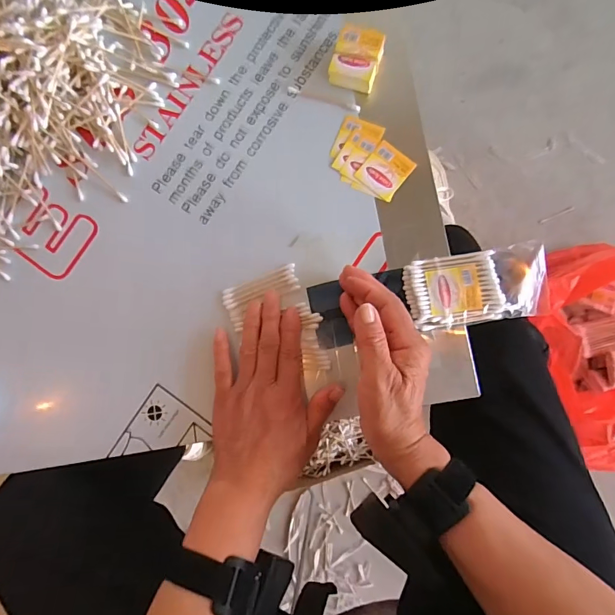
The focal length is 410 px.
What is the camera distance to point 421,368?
0.300 m

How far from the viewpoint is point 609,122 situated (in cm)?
81.2

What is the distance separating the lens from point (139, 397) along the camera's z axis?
38.2cm

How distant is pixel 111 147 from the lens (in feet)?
1.289

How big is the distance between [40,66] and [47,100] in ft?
0.094

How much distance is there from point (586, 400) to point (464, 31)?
0.763 metres

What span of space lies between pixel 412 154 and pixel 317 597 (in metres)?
0.409

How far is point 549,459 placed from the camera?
1.128 feet

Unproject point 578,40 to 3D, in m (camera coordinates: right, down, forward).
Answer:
(0.565, -0.558, 0.849)

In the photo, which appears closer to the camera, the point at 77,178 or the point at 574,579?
the point at 574,579

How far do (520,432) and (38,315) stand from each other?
46.0 centimetres

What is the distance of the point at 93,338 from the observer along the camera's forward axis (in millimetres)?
393

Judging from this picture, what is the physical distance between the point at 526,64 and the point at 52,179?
94.2cm

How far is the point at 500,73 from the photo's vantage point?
877mm

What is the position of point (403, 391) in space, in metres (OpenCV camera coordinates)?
(0.068, 0.059, 0.287)

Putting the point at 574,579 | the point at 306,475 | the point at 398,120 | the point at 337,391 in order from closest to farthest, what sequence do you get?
the point at 574,579, the point at 337,391, the point at 398,120, the point at 306,475

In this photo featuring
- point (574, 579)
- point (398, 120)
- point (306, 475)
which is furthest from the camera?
point (306, 475)

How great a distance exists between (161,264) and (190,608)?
0.915 feet

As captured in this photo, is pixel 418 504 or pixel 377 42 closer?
pixel 418 504

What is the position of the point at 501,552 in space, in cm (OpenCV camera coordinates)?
(12.2, 15.4, 25.6)

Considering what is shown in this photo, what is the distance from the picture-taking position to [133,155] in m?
0.398

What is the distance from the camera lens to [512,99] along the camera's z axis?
883 millimetres

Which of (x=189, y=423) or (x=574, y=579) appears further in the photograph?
(x=189, y=423)
